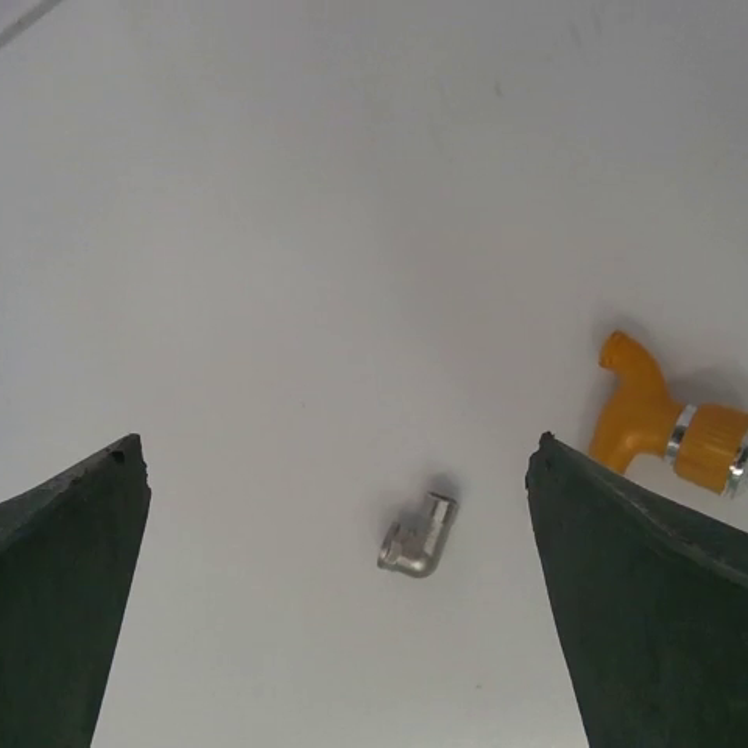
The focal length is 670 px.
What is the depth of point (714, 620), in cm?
7.5
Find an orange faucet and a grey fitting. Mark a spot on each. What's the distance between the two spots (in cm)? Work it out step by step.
Orange faucet: pixel (712, 440), depth ≈ 28.8 cm
Grey fitting: pixel (415, 538), depth ≈ 36.1 cm
Difference across the image ≈ 13.5 cm
Depth difference = 36.1 − 28.8 = 7.3 cm
Distance = √(difference across the image² + depth difference²) = √(13.5² + 7.3²) = 15.3 cm
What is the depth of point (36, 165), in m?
0.521
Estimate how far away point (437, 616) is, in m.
0.363
